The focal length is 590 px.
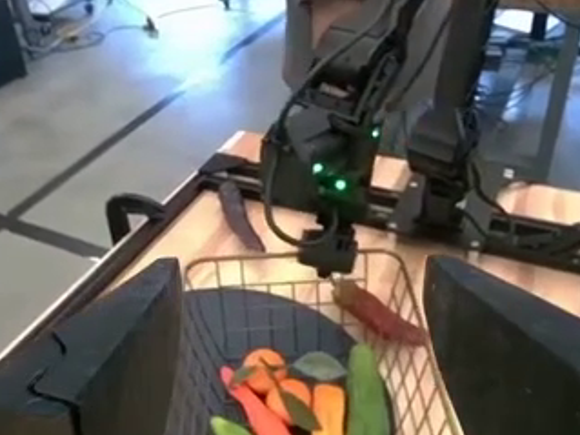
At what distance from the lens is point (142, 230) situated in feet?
2.733

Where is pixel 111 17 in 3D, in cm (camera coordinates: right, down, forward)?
(-140.4, -157.4, 445.3)

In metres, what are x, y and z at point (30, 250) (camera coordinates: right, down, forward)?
(-0.984, 0.124, 2.169)

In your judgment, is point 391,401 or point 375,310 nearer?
point 391,401

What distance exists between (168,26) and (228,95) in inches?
55.34

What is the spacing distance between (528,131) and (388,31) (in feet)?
8.047

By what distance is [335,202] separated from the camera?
599 mm

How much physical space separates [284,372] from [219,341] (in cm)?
10.9

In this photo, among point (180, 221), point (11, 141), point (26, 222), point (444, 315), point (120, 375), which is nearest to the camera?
point (120, 375)

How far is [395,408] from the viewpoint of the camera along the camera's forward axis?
0.609 m

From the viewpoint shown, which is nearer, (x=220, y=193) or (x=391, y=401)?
(x=391, y=401)

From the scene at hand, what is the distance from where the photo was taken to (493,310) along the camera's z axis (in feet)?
0.274

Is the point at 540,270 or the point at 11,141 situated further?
the point at 11,141

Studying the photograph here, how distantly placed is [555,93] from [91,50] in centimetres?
303.8

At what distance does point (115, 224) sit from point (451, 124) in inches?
19.77

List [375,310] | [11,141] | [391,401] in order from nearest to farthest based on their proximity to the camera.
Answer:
[391,401]
[375,310]
[11,141]

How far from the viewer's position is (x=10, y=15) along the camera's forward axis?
11.167ft

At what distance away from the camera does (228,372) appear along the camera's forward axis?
0.628 m

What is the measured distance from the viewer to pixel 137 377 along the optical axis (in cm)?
7.8

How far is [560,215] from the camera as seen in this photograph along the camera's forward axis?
2.801ft

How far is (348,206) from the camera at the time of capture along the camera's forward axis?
605mm

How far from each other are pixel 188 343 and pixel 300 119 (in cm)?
31.0

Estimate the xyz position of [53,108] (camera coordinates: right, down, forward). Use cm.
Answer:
(-133.4, -61.5, 319.8)
